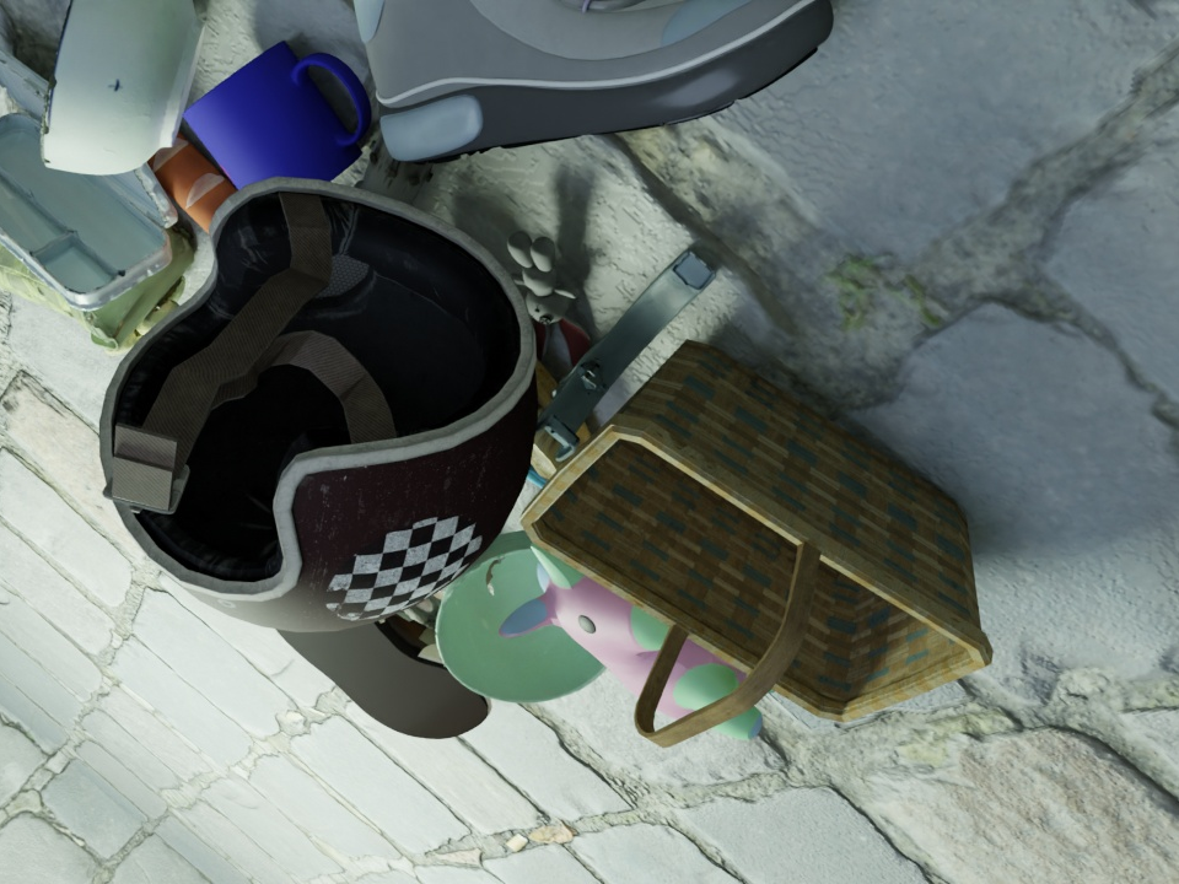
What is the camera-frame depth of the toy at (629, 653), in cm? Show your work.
Opposite edges: (513, 610), (761, 727)
Real size across the line of sight ≈ 19.9 cm
Size in pixels = √((761 − 513)² + (727 − 610)²) = 274 px
Focal length ≈ 1130 px
Distance = focal length × real size ÷ size in pixels = 1130 × 19.9 ÷ 274 = 82.1 cm
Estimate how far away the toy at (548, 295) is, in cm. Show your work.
Opposite edges: (521, 230), (569, 371)
Real size across the line of sight ≈ 9.5 cm
Size in pixels = √((569 − 521)² + (371 − 230)²) = 149 px
Distance = focal length × real size ÷ size in pixels = 1130 × 9.5 ÷ 149 = 72.0 cm
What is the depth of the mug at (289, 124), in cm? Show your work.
Opposite edges: (224, 173), (356, 74)
Real size across the line of sight ≈ 10.4 cm
Size in pixels = √((356 − 224)² + (173 − 74)²) = 165 px
Distance = focal length × real size ÷ size in pixels = 1130 × 10.4 ÷ 165 = 71.2 cm
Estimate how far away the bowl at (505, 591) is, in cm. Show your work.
Opposite edges: (494, 542), (581, 689)
Real size across the line of sight ≈ 13.7 cm
Size in pixels = √((581 − 494)² + (689 − 542)²) = 171 px
Distance = focal length × real size ÷ size in pixels = 1130 × 13.7 ÷ 171 = 90.5 cm
